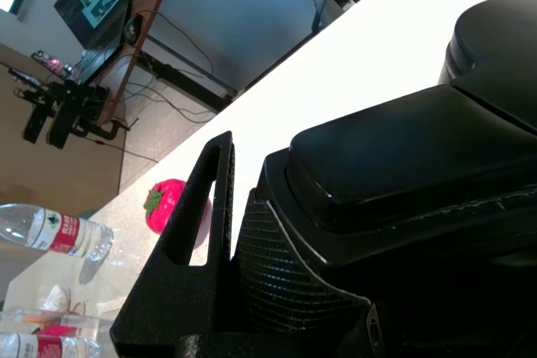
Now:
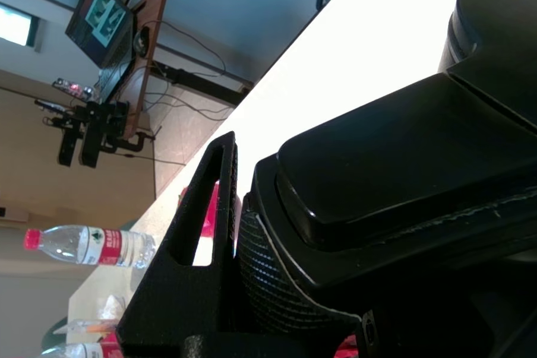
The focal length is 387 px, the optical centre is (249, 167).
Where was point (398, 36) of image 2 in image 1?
[397, 67]
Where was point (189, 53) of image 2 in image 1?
[178, 50]
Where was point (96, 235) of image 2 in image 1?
[52, 219]
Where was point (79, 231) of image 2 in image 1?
[35, 212]
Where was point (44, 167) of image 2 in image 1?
[7, 140]
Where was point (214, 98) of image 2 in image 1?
[196, 100]
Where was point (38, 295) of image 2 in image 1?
out of view
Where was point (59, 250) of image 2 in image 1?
[9, 229]
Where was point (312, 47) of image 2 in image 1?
[309, 63]
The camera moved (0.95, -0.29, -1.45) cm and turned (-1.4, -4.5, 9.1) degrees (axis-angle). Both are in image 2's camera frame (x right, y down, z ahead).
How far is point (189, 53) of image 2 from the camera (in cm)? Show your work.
Same point in image 1: (178, 50)
Lens distortion: small
With the camera's turn undone = (178, 50) rotated by (1.4, 4.5, -9.1) degrees = (190, 52)
Shift in x = 190 − 189 = 1 px, too small to triangulate
Estimated depth ≈ 185.4 cm
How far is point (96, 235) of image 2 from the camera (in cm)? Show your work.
Same point in image 1: (52, 219)
Lens distortion: small
With the camera's turn undone = (52, 219) rotated by (1.4, 4.5, -9.1) degrees = (99, 235)
Shift in x = 99 − 96 = 3 px, too small to triangulate
Estimated depth ≈ 66.2 cm
